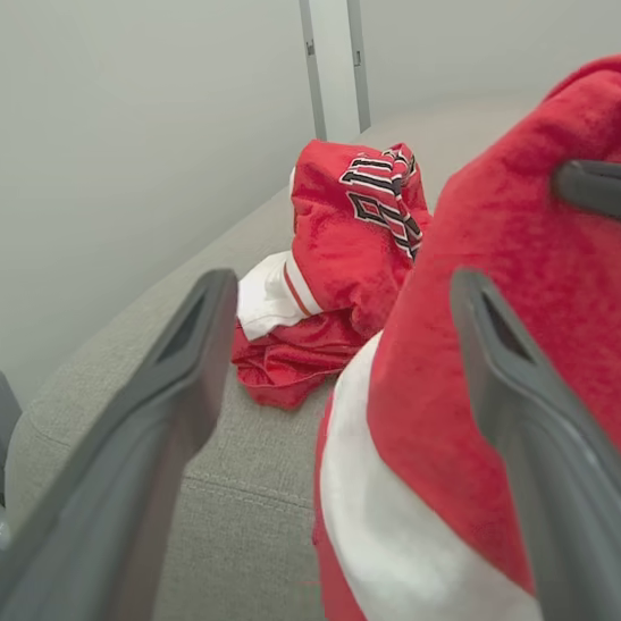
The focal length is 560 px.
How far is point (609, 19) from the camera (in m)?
1.121
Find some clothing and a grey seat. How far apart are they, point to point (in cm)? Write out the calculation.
Clothing: at (318, 293), depth ≈ 35.4 cm
Grey seat: at (237, 617), depth ≈ 32.8 cm
Offset in the image plane ≈ 19.8 cm
Depth offset = 35.4 − 32.8 = 2.6 cm
Distance = √(offset in the image plane² + depth offset²) = √(19.8² + 2.6²) = 20.0 cm
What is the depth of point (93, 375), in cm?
43.1
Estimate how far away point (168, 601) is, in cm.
34.8
